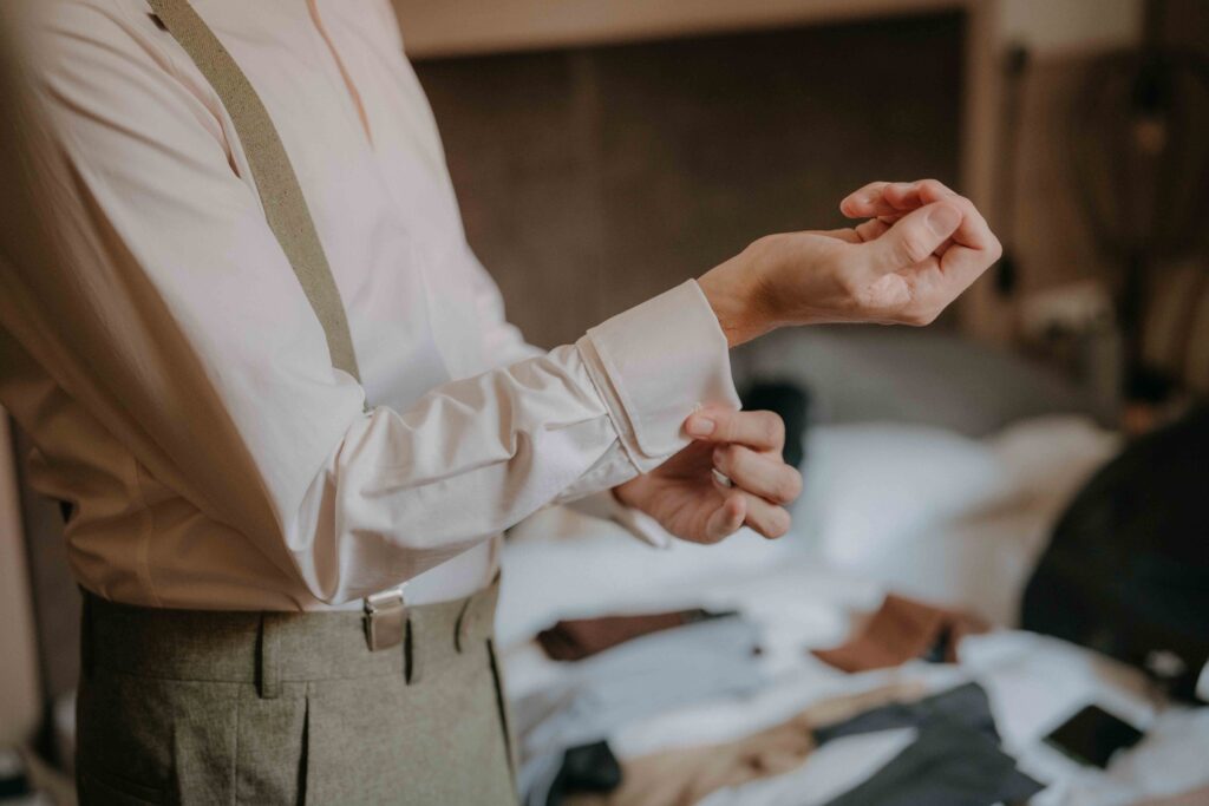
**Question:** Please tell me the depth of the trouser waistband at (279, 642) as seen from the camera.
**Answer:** Roughly 112.1 centimetres.

